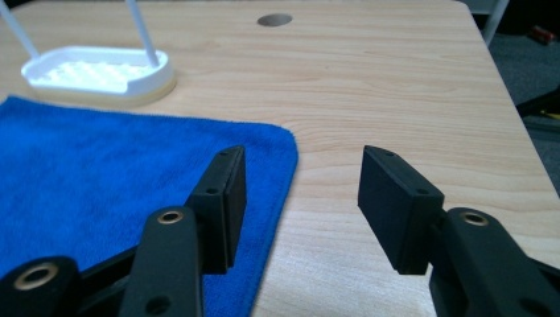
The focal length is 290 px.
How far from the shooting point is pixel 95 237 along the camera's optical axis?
0.550 feet

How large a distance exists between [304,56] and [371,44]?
78 mm

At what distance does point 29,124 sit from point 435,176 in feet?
1.110

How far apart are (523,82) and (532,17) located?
0.573 m

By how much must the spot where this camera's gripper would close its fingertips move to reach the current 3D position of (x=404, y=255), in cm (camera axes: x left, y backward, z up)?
(-2.5, 3.5, -2.0)

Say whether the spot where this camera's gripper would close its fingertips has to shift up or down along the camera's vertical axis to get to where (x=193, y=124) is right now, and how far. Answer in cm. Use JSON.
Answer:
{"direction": "up", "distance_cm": 3.4}

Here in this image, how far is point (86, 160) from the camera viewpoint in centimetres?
21.6

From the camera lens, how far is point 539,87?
128.2 centimetres

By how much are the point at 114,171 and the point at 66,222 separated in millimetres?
44

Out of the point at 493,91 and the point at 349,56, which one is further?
the point at 349,56

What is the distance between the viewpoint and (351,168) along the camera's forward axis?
19.5cm

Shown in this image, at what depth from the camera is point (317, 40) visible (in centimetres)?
34.2

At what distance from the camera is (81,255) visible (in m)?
0.160

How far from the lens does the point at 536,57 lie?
1.462 metres

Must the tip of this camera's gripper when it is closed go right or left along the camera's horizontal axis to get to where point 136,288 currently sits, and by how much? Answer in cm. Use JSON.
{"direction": "left", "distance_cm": 3.4}

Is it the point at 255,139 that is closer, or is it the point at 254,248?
the point at 254,248

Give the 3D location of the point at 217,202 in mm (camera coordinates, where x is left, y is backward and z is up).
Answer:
(16, -74, -11)

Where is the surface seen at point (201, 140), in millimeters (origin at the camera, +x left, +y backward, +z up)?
(60, -220, 13)

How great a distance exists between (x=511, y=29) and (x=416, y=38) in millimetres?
1891

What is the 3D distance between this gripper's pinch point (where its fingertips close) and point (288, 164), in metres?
0.083

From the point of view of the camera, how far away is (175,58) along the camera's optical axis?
34.2 centimetres

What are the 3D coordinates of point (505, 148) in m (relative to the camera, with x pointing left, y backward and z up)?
(-0.155, -0.196, 0.007)

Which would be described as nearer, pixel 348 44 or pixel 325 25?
pixel 348 44

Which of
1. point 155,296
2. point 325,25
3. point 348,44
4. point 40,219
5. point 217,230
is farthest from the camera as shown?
point 325,25

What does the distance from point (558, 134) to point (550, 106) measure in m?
0.125

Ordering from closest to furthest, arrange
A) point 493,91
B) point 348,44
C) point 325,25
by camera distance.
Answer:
1. point 493,91
2. point 348,44
3. point 325,25

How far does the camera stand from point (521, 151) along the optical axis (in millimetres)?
193
